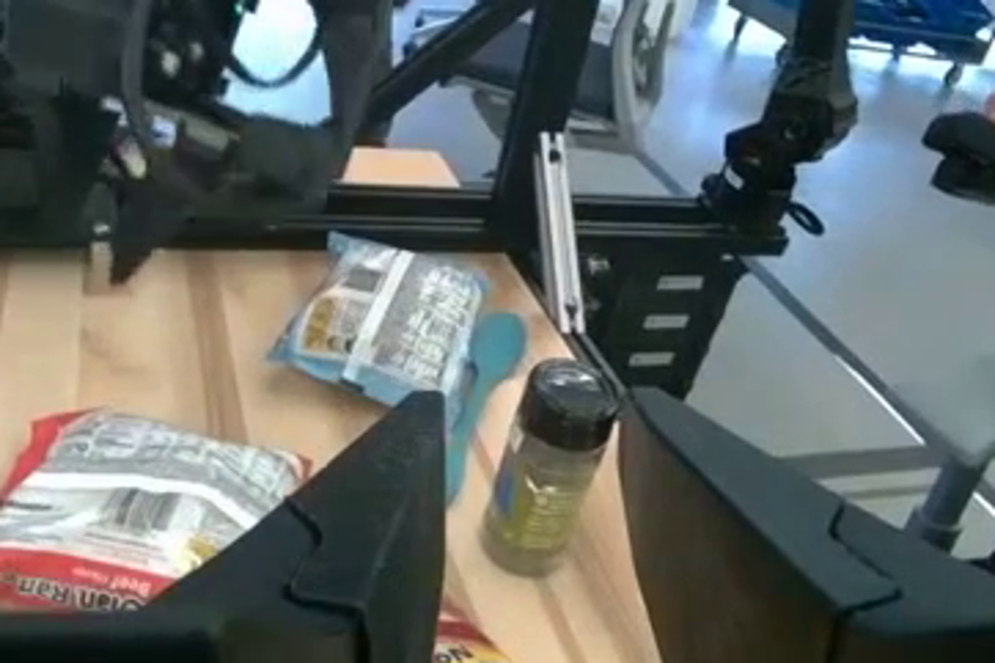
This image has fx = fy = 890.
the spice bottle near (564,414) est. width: 0.042 metres
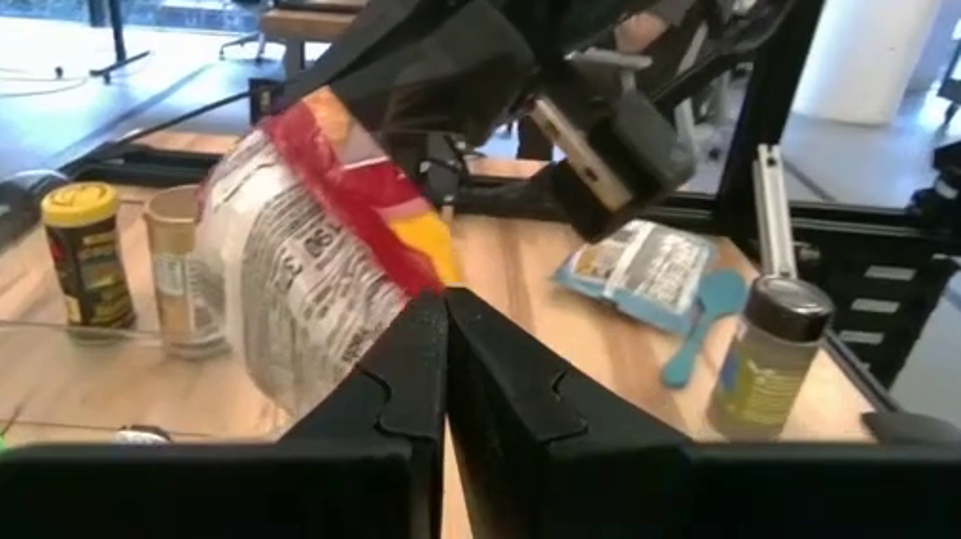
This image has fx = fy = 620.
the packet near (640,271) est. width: 0.095 metres
